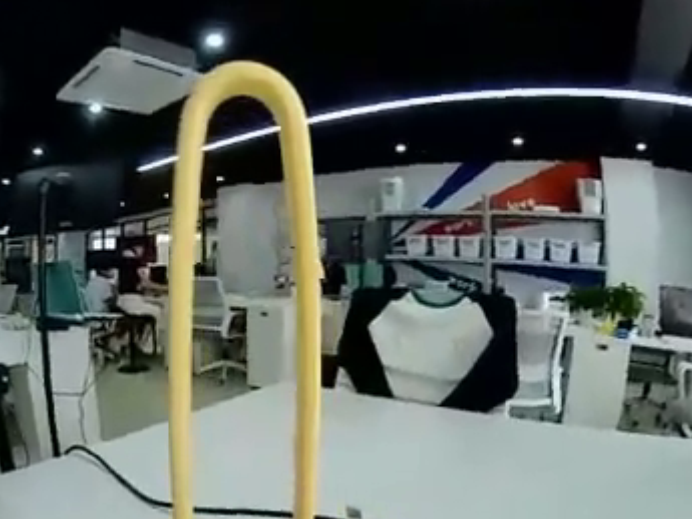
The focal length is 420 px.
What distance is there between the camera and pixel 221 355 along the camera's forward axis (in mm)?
3887

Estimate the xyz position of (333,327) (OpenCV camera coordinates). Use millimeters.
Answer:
(-109, 627, 3885)

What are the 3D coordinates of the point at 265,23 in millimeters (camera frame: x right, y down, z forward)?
(-463, -1755, 2718)

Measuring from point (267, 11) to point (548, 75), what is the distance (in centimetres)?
232.0

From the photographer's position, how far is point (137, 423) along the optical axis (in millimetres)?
2362

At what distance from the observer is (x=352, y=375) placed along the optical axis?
1.05 meters

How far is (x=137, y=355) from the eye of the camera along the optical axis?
13.550ft

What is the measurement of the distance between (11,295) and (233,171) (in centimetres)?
344.5

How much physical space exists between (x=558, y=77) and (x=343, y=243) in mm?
2567

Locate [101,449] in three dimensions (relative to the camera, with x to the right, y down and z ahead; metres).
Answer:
(-0.389, 0.303, 0.546)

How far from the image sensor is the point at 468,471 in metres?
0.57

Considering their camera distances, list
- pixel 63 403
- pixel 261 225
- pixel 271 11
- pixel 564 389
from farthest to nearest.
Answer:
1. pixel 261 225
2. pixel 271 11
3. pixel 564 389
4. pixel 63 403

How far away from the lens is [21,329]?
1689 millimetres

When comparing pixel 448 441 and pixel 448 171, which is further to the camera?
pixel 448 171

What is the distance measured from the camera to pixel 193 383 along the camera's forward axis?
343.9 cm

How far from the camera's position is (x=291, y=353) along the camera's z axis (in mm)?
3195

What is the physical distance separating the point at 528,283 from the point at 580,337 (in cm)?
216.7

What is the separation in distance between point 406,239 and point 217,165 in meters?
2.63

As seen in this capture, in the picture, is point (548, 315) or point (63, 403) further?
point (548, 315)

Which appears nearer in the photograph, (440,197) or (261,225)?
(440,197)

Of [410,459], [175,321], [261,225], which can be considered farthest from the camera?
[261,225]

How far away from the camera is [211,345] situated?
12.639 ft

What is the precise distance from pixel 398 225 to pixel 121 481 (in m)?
4.95
